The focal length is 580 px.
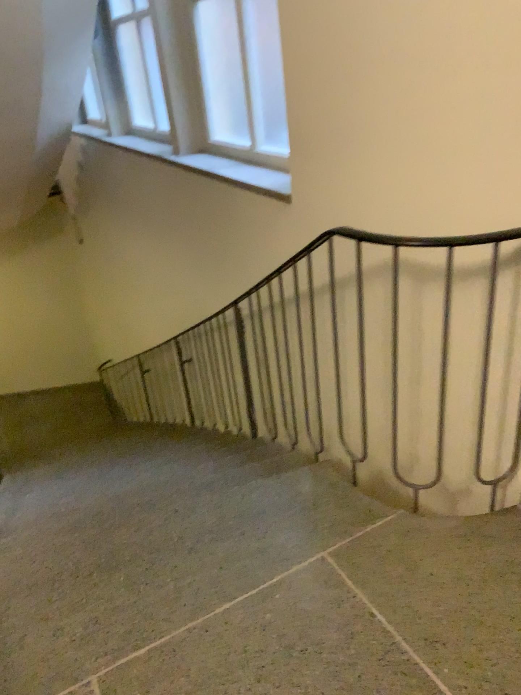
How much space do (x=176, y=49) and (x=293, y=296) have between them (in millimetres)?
2259

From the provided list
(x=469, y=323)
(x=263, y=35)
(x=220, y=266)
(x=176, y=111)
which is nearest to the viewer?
(x=469, y=323)

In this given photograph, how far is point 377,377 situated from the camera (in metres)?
2.35

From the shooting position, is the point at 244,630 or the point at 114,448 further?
the point at 114,448

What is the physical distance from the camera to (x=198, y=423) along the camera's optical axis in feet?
14.9

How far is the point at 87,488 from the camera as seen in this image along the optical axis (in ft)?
9.79

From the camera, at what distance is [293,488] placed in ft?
6.80

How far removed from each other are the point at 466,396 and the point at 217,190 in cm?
206

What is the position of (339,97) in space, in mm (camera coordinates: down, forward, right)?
(-881, 2113, 291)

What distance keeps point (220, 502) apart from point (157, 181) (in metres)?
2.86

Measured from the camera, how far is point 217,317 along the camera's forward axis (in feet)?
12.4

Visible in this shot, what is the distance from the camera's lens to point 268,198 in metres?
2.90

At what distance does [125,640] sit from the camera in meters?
1.57

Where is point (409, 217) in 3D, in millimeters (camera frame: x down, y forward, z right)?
(-415, 1963, 508)

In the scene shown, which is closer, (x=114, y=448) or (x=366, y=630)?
(x=366, y=630)

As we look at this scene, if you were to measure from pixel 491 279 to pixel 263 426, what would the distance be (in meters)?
2.17

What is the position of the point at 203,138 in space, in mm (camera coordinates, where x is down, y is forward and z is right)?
(-1331, 3840, -369)

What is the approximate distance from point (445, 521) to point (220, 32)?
9.21 ft

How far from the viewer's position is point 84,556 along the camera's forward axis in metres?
1.86

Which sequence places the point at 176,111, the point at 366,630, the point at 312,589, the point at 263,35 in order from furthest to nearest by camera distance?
the point at 176,111, the point at 263,35, the point at 312,589, the point at 366,630

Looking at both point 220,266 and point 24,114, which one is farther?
point 24,114

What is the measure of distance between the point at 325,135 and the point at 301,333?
992 mm

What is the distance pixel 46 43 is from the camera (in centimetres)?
366
